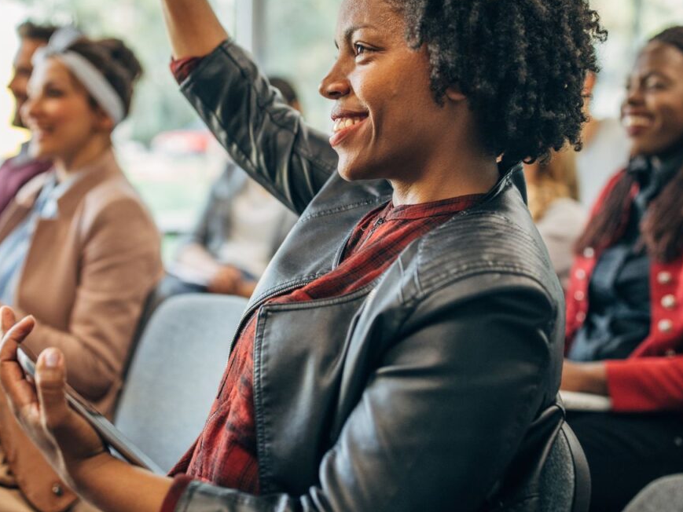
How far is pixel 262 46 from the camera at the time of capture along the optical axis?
5.45 meters

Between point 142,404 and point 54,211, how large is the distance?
54 cm

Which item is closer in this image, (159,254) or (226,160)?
(159,254)

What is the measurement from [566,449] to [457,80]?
430 millimetres

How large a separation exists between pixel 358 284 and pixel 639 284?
1.29 metres

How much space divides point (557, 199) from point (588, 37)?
160 centimetres

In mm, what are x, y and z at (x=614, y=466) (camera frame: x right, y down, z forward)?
(515, 398, 1936)

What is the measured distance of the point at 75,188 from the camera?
7.28ft

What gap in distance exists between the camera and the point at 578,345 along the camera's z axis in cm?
229

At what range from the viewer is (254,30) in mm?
5435

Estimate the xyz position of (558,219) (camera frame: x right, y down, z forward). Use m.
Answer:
(0.56, -0.10, 2.62)

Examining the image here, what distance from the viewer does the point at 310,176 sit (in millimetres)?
1528

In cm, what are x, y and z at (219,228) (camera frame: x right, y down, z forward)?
(-46, -10, 372)

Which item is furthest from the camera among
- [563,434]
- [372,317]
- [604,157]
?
[604,157]

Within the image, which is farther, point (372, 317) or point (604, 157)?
point (604, 157)

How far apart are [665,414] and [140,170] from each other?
3800 millimetres

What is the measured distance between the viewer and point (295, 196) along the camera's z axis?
1.56m

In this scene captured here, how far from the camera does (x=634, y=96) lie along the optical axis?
229 cm

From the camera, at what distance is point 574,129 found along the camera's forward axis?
3.75 ft

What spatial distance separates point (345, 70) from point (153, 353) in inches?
37.5

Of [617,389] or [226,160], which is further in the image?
[226,160]

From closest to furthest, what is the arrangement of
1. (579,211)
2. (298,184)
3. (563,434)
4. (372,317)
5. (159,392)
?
(372,317)
(563,434)
(298,184)
(159,392)
(579,211)

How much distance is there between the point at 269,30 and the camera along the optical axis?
5.51 m
